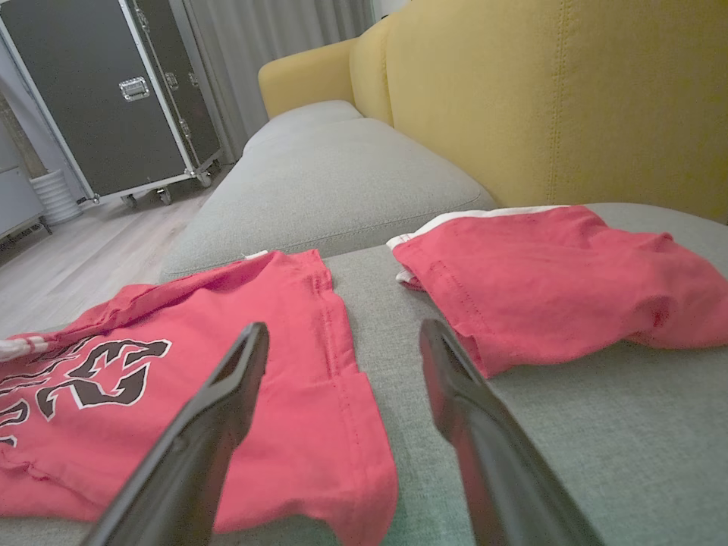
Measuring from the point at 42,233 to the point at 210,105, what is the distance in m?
1.67

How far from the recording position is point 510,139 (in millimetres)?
566

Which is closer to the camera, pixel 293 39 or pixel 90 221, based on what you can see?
pixel 90 221

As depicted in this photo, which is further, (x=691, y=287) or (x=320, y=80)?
(x=320, y=80)

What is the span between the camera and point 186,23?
9.747 feet

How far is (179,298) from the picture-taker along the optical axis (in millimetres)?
337

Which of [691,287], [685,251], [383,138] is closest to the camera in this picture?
[691,287]

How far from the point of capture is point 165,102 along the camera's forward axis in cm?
223.0

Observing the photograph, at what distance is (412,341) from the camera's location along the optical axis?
0.23 metres

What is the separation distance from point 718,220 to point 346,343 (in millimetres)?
627

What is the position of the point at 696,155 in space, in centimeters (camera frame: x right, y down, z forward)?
(42.9, -15.2, 50.8)

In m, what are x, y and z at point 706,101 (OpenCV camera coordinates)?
(0.413, -0.207, 0.475)

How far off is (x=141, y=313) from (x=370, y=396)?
0.25 meters

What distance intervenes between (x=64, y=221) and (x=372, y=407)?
3.51 m

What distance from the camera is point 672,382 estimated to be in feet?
0.59

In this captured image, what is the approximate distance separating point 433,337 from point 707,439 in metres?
0.15

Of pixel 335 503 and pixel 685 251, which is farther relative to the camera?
pixel 685 251

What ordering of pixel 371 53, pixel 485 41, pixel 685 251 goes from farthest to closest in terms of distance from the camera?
pixel 371 53 → pixel 485 41 → pixel 685 251

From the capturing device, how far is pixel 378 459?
146 millimetres

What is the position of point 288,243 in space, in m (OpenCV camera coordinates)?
(-0.113, -0.044, 0.557)

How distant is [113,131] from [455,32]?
234.5cm

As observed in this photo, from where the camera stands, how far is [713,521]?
12.7 centimetres

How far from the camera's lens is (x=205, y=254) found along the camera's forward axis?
56.3cm
